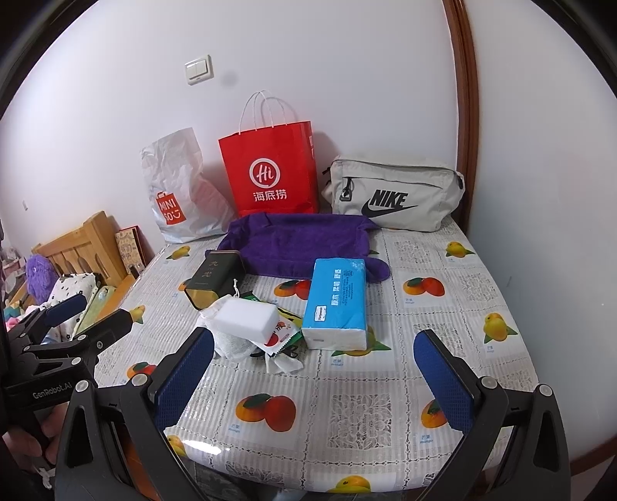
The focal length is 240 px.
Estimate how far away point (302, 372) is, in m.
0.31
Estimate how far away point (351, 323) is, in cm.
30.9
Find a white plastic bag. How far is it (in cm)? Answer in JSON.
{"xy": [189, 209], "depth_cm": 56.5}
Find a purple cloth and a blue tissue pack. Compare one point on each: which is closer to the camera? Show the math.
Purple cloth: pixel (284, 246), depth ~ 57.1 cm
Blue tissue pack: pixel (335, 315), depth ~ 32.1 cm
Compare the depths: 32.1 < 57.1
Closer: blue tissue pack
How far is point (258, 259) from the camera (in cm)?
48.0
